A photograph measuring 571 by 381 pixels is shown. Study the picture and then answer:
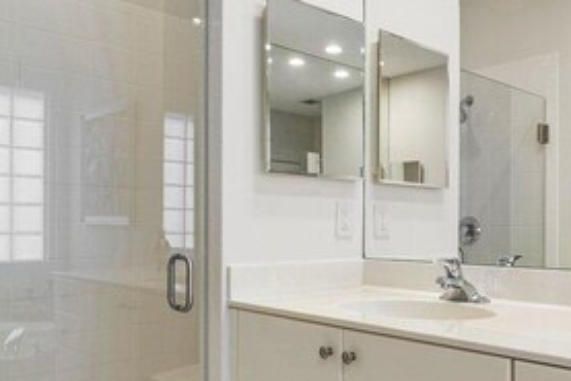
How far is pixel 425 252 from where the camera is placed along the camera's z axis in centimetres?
187

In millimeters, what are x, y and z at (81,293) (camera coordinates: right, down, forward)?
(-591, 317, 1876)

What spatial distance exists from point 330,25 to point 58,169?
93 centimetres

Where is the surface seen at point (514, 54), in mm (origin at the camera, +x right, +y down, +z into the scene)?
(660, -389, 1628)

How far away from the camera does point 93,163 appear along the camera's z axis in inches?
74.6

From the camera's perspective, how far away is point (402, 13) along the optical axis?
200 cm

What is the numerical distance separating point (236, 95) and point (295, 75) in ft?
0.70

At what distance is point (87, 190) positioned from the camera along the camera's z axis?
6.18 ft

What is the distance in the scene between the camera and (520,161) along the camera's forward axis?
1.59 meters

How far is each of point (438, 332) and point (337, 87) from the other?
1065mm

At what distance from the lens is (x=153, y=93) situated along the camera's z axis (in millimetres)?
1934

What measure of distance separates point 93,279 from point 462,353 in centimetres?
124

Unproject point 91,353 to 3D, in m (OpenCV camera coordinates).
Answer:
(-0.57, 0.51, 1.89)

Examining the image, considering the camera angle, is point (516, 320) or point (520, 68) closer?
point (516, 320)

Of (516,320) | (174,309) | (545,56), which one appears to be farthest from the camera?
(174,309)

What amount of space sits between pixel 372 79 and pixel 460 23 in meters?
0.36

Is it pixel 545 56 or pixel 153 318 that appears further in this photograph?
pixel 153 318

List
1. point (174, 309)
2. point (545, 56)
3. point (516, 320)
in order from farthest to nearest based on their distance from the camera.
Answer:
point (174, 309) → point (545, 56) → point (516, 320)

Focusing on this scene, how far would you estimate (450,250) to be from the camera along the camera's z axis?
5.88 feet

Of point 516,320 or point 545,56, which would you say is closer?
point 516,320

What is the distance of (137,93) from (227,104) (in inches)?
14.3

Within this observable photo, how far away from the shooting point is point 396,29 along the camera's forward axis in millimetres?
2014

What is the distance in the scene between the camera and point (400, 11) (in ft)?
6.58
